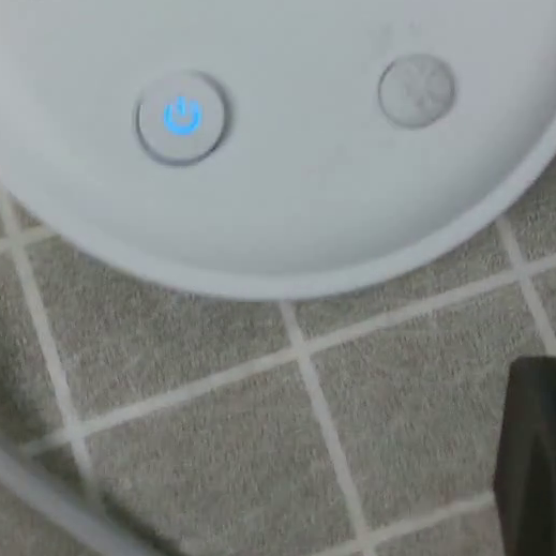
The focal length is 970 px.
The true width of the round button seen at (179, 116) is 1.5 cm.
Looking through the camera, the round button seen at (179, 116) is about 16.5 cm away.
